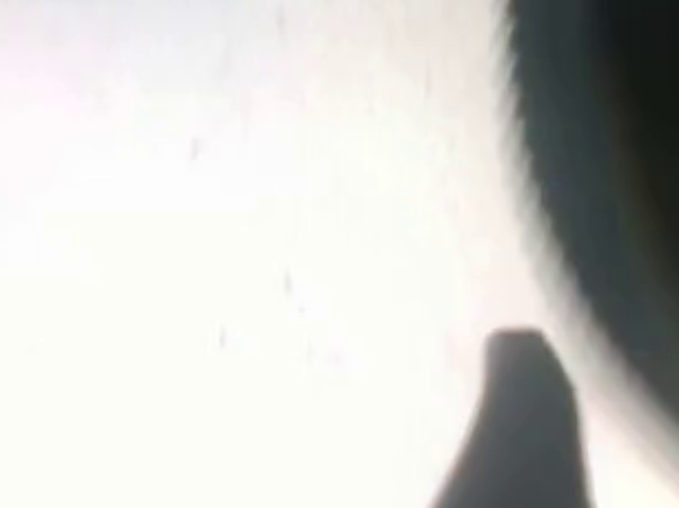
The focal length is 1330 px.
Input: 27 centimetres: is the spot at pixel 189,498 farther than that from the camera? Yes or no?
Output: yes
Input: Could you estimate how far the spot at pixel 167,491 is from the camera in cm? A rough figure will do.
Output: The distance between the lens and the spot at pixel 167,491 is 38 centimetres.
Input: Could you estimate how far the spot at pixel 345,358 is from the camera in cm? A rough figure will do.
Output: From the lens, the spot at pixel 345,358 is about 39 centimetres away.
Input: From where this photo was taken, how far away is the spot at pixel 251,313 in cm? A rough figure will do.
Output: Relative to the camera, the spot at pixel 251,313 sits at a depth of 39 centimetres.
